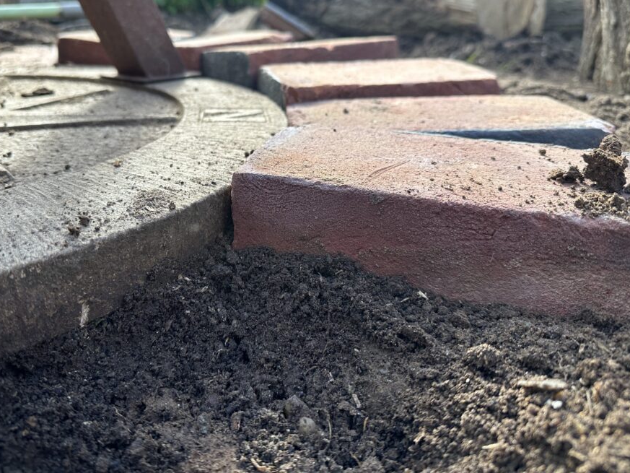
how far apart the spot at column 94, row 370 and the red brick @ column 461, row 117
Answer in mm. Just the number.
278

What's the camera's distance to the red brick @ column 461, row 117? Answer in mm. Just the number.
614

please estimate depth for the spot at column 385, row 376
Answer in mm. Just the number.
466

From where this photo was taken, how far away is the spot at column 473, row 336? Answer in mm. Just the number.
470

